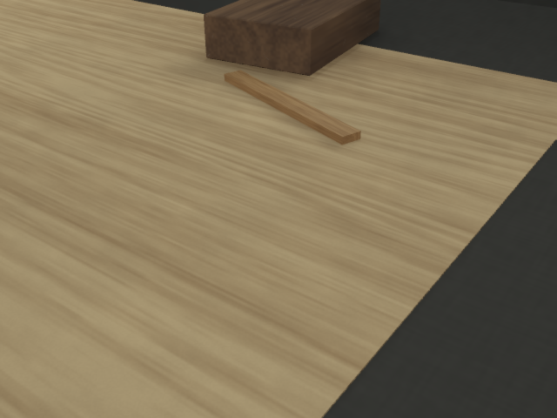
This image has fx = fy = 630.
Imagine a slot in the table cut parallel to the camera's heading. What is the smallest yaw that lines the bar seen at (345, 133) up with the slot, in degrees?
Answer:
34 deg
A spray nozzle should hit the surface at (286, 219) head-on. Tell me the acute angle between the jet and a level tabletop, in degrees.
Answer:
90 deg
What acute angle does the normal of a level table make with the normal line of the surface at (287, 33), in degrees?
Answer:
90 deg
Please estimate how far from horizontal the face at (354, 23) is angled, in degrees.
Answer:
90 deg
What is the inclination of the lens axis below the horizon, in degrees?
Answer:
31 deg
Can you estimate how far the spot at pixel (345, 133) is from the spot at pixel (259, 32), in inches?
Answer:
5 in
